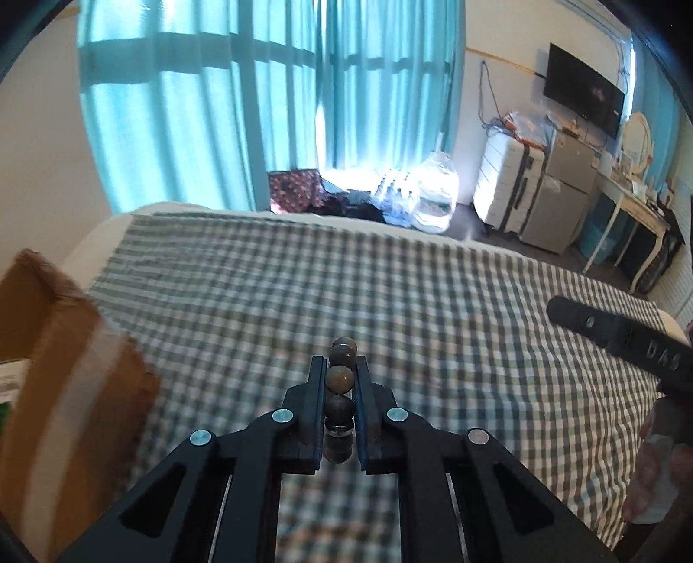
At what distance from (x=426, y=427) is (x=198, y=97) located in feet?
3.03

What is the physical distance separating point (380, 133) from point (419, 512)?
6.066ft

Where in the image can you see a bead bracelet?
(340, 379)

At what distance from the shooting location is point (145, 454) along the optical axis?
0.16 m

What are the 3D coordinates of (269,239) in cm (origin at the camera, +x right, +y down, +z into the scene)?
(-9.3, -7.4, 34.2)

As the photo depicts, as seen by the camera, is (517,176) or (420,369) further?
(517,176)

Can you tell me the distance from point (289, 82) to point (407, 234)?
1.28 metres

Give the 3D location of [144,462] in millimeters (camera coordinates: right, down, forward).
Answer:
(-175, 150, 155)

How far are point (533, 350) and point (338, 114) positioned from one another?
5.747 ft

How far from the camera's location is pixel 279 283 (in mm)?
298

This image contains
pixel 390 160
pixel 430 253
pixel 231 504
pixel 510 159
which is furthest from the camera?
pixel 390 160

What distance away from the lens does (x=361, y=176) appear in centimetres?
164.0

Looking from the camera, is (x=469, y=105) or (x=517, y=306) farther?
(x=469, y=105)

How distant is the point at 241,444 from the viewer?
0.07 metres

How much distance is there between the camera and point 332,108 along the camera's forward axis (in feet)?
4.66

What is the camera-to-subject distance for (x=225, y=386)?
207mm

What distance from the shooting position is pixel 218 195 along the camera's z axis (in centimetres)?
82.2

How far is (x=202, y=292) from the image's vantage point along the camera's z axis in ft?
0.92
